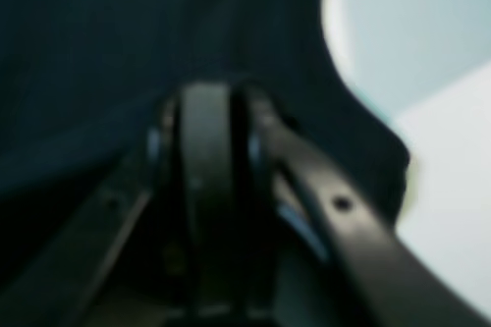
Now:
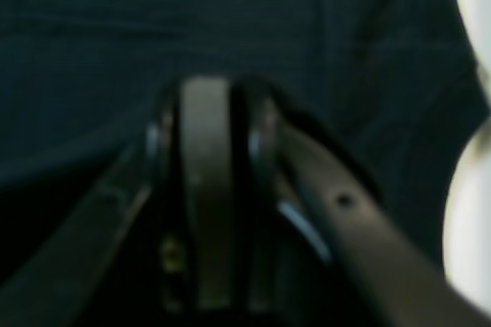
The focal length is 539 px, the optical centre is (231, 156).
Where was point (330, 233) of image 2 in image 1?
on the gripper
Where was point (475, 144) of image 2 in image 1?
out of view
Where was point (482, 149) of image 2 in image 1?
out of view
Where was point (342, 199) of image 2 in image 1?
on the gripper
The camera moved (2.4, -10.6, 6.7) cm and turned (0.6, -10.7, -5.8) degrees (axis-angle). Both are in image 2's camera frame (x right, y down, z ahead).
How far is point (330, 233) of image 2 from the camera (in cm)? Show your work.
Same point in image 1: it moves with the camera, so can't triangulate
Depth ≈ 7.6 cm
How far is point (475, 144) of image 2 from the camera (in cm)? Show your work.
Same point in image 1: out of view, so can't triangulate
Depth ≈ 25.6 cm
